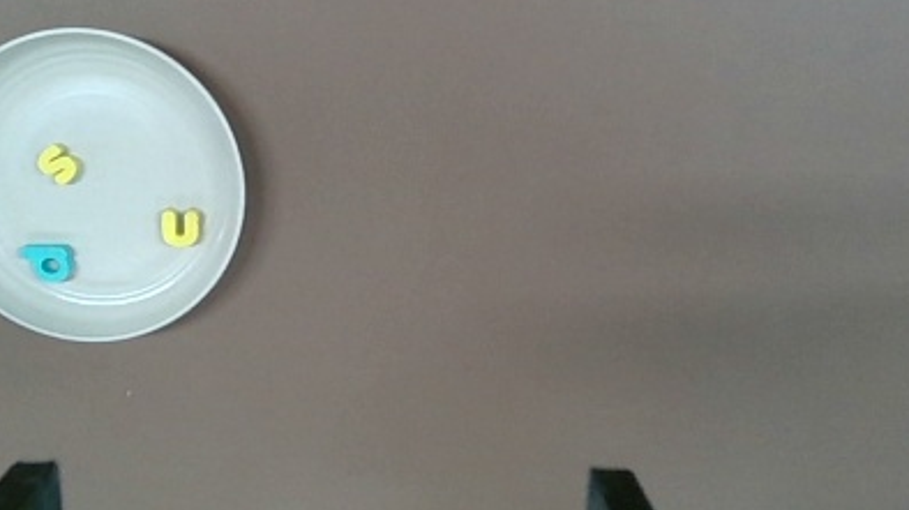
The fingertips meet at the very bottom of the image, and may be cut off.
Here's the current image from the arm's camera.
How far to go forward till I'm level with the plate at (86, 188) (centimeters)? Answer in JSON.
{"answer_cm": 41.0}
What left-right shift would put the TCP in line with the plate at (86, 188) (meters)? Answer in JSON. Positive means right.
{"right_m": -0.180}
